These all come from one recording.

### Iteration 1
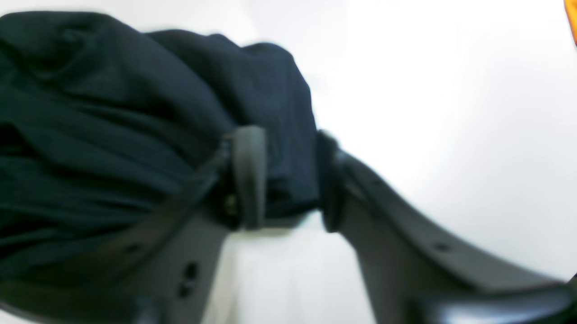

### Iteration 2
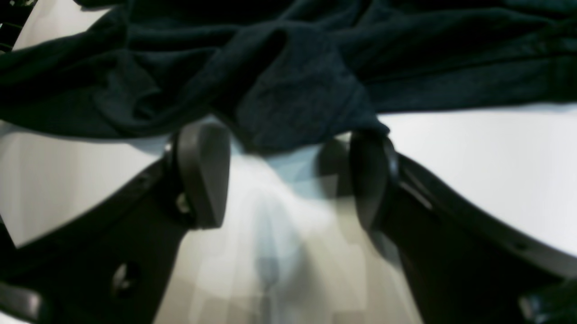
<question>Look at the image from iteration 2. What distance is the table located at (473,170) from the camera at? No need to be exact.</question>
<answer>Around 11 cm.</answer>

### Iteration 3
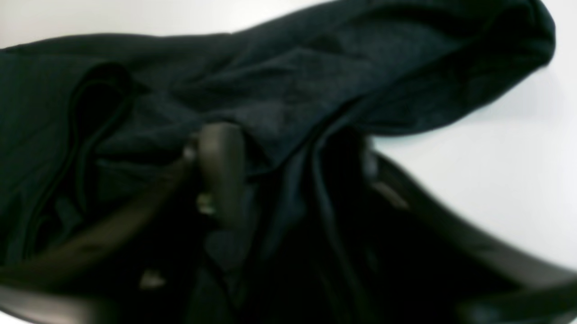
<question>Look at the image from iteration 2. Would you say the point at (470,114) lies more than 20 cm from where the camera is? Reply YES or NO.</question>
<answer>NO.</answer>
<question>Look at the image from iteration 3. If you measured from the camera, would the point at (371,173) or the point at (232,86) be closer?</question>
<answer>The point at (371,173).</answer>
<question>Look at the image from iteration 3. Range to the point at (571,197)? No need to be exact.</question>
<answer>Around 10 cm.</answer>
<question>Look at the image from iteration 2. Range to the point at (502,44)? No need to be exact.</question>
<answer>Around 11 cm.</answer>
